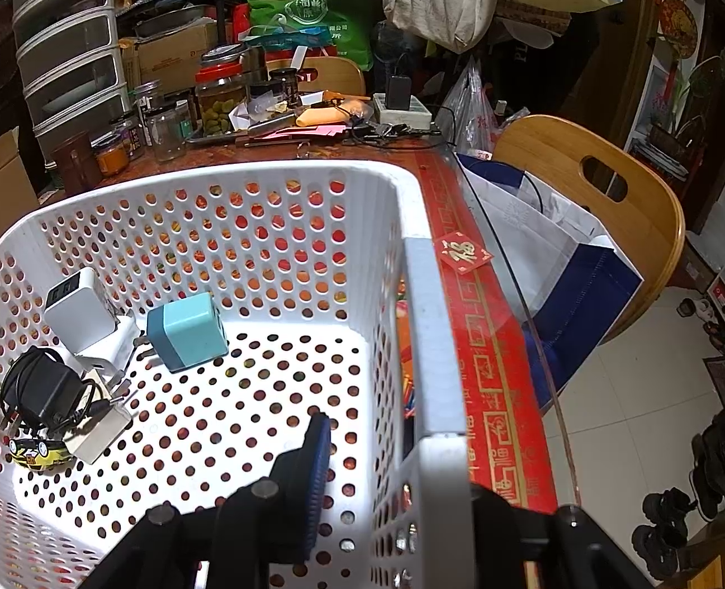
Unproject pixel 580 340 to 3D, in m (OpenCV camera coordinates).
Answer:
(0.335, 0.061, 0.448)

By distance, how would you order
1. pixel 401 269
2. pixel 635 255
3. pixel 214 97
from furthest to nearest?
pixel 214 97
pixel 635 255
pixel 401 269

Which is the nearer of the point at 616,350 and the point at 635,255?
the point at 635,255

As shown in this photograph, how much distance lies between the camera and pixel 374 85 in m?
0.972

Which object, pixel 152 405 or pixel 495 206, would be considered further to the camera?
pixel 495 206

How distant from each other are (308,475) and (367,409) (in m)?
0.116

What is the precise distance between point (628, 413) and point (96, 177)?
1803 mm

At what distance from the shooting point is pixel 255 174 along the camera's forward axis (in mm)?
177

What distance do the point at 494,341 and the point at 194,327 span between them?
220 mm

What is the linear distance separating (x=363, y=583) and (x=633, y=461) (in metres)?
1.333

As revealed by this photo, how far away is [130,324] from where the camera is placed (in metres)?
0.220

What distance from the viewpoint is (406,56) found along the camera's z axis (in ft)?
3.046

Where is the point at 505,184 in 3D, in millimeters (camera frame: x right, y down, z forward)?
(259, -208, 572)

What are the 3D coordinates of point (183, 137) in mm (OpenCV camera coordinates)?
(-333, -305, 536)

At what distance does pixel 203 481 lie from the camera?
161 millimetres

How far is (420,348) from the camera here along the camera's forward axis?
89 mm

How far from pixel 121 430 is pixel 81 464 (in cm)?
4.6

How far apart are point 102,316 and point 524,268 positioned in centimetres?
49.2

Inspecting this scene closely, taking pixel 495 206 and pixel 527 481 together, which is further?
pixel 495 206

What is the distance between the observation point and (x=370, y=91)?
973mm

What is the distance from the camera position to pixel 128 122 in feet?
1.705

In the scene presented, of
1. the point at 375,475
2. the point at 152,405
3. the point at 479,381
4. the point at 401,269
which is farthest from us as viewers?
the point at 479,381

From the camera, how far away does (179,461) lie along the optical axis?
0.170 meters
